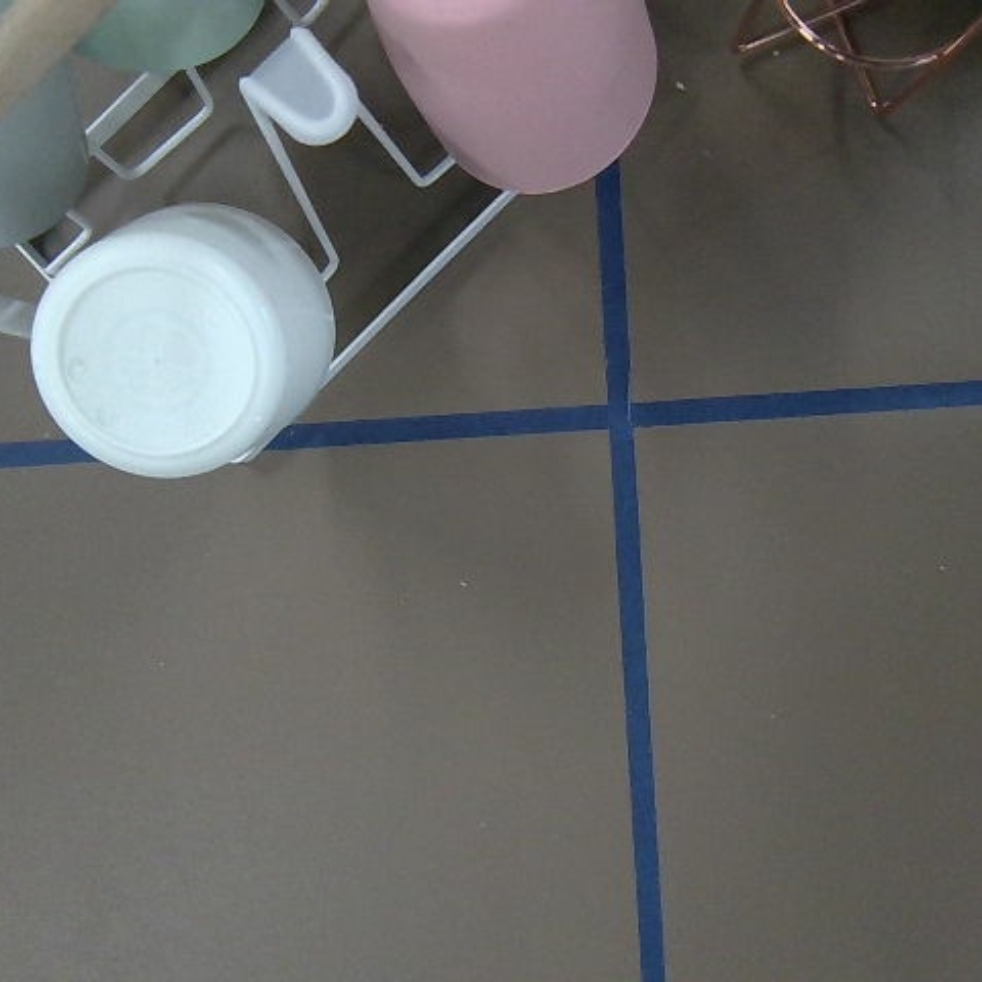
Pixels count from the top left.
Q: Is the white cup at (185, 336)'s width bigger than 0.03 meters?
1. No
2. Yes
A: 2.
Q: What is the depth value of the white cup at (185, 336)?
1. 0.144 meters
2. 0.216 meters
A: 2.
